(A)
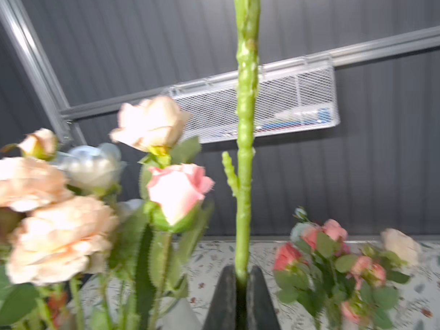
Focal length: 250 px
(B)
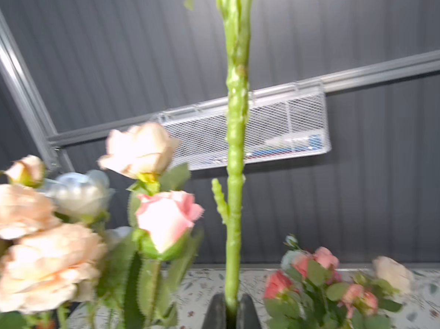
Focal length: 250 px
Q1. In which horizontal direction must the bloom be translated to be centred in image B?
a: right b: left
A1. a

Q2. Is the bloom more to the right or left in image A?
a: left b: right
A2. a

